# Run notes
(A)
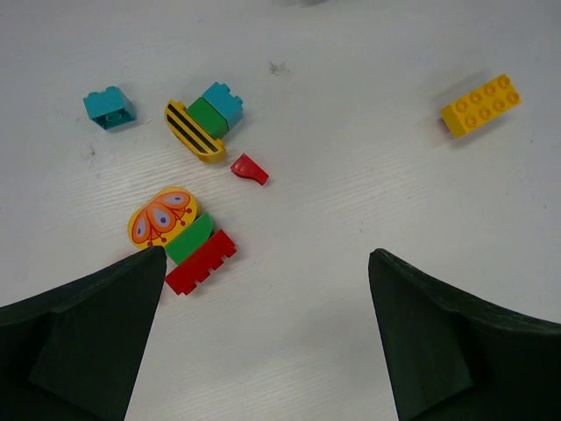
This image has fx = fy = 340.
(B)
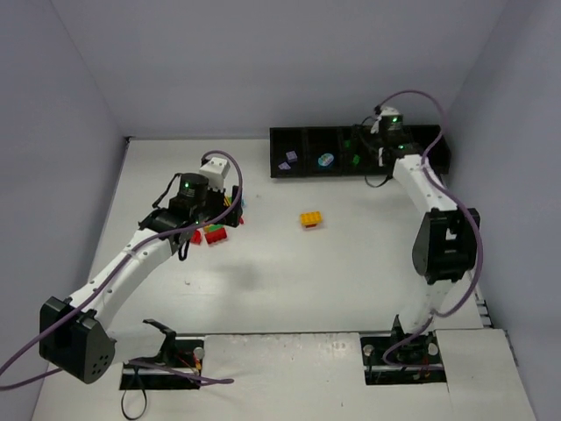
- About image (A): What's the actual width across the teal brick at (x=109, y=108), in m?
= 0.036
